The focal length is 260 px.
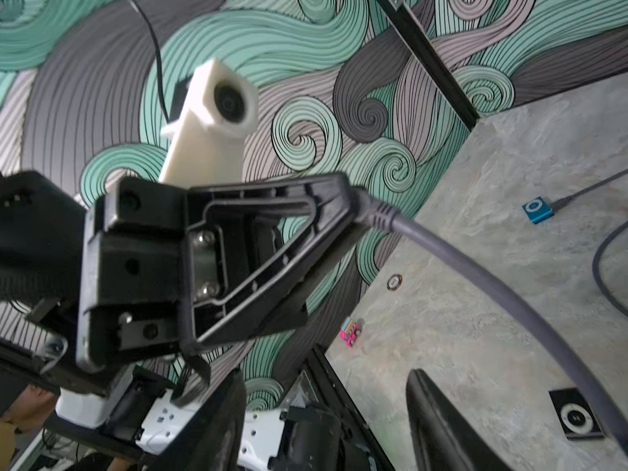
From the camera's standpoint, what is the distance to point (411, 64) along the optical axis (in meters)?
0.660

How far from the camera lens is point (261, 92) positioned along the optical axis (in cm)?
56.6

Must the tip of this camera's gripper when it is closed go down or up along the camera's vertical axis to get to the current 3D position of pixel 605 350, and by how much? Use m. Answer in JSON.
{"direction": "down", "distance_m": 0.061}

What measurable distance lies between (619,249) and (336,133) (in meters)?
0.509

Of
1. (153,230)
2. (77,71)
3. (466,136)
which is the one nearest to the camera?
(153,230)

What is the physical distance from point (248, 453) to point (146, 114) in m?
0.546

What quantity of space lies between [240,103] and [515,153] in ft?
1.963

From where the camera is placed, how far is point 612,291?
0.286 meters

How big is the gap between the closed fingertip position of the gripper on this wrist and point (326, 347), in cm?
60.8

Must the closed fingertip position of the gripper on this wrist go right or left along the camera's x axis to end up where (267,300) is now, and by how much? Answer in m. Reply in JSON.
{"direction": "left", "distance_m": 0.020}

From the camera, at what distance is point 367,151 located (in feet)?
2.152

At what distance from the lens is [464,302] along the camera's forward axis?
0.418 meters

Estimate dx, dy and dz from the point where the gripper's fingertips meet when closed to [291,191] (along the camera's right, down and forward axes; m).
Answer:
(-0.012, -0.065, 0.001)

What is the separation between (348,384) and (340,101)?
0.570 m

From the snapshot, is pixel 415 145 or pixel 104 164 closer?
pixel 104 164

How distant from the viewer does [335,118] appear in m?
0.621

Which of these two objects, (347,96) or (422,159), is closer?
(347,96)

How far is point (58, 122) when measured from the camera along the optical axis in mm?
472

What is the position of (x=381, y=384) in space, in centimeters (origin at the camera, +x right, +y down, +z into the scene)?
(11.5, 23.3, 44.4)

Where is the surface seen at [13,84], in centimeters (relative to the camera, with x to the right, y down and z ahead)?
(-49.5, -23.2, 45.0)

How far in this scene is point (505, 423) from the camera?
0.954ft

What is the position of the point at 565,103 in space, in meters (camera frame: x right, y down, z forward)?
(0.498, -0.244, 0.505)

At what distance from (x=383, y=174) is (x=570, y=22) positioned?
414 mm

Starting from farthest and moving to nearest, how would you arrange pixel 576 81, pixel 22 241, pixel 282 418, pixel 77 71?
pixel 576 81 > pixel 77 71 > pixel 282 418 > pixel 22 241

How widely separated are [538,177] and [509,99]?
0.286 m

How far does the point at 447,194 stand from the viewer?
614mm

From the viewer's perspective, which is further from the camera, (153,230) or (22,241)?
(22,241)
